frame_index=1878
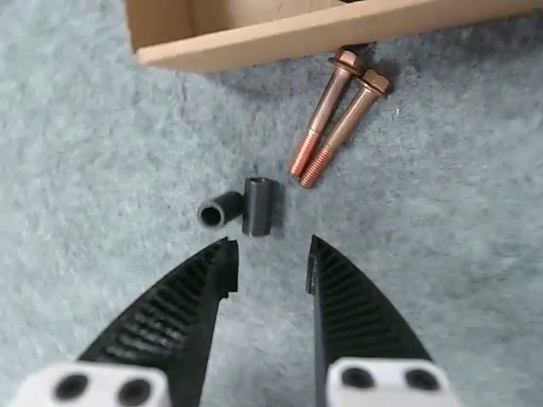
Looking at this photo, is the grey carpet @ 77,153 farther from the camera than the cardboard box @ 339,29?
yes

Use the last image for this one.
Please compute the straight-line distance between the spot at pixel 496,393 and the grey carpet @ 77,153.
29.9 cm

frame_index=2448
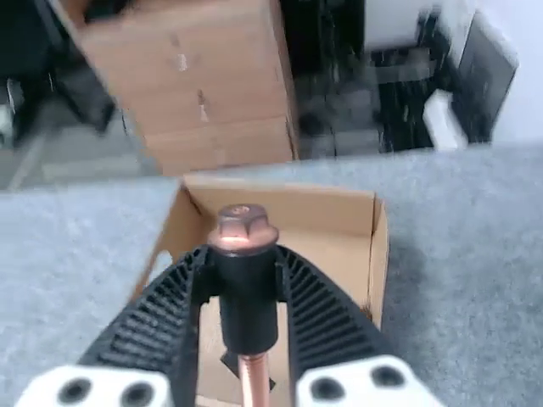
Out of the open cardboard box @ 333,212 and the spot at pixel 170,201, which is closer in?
the open cardboard box @ 333,212

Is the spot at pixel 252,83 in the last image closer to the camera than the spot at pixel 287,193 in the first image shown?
no

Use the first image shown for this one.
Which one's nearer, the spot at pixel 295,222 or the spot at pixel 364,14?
the spot at pixel 364,14

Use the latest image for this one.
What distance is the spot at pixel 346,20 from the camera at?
135.9 cm

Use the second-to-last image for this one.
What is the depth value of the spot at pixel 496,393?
22.1 cm

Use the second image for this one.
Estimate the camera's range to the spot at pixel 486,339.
29.8 cm

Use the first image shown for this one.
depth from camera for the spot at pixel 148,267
26.3 cm

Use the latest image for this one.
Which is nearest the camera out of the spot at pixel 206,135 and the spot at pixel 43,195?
the spot at pixel 43,195

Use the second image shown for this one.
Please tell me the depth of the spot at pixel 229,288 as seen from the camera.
12.1 cm

